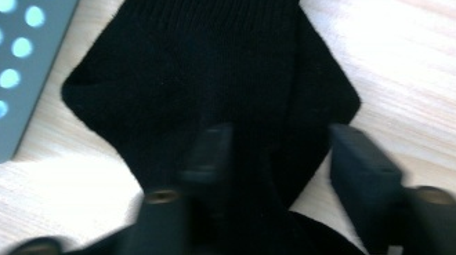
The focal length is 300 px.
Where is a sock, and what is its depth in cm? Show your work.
Position in the image: (185, 69)
Opposite edges: (71, 75), (292, 75)
Apparent size = 292 − 71 = 221 px
Physical size ≈ 9.9 cm
Distance from the camera = focal length × physical size / apparent size = 300 × 9.9 / 221 = 13.4 cm
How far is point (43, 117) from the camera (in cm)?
15.4
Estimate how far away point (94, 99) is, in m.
0.133
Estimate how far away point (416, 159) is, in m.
0.141
